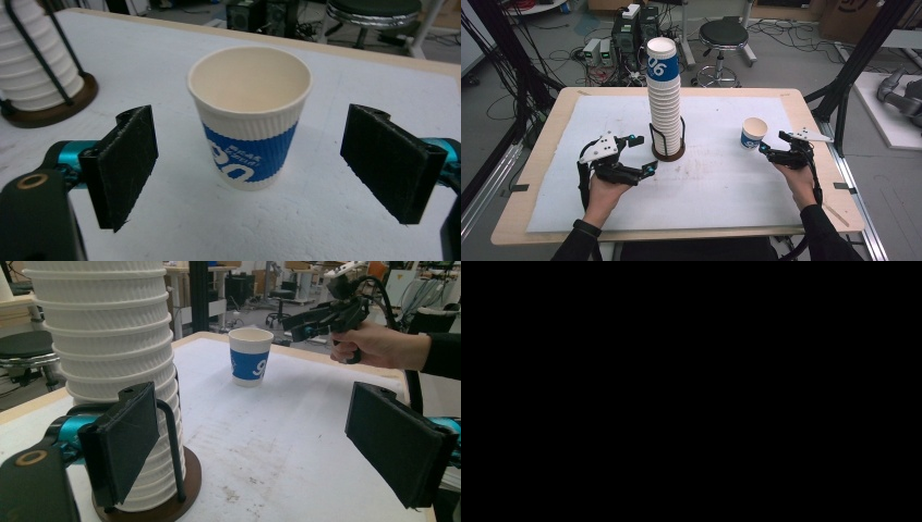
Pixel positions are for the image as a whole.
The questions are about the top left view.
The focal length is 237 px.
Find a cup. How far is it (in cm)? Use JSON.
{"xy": [250, 114], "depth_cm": 12.3}
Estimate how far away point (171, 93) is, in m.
0.30
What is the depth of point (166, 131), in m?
0.25
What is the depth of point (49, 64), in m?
0.25
